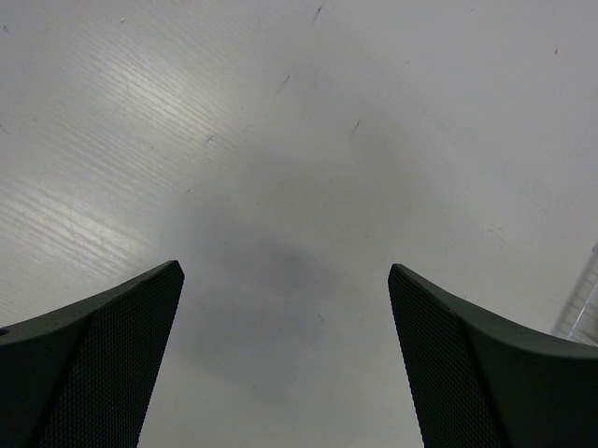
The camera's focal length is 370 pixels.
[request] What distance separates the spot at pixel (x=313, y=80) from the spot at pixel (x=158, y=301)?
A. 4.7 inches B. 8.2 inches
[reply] B.
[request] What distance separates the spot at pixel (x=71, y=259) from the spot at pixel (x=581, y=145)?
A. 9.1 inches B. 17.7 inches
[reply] B.
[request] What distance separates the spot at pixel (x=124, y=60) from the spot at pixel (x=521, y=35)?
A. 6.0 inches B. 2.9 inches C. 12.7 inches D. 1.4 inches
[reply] C.
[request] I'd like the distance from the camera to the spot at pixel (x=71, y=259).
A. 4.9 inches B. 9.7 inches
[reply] B.
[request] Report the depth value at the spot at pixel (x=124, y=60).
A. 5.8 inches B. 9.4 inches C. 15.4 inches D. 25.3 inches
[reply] B.
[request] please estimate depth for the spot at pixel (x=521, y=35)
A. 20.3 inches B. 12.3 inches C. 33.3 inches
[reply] B.
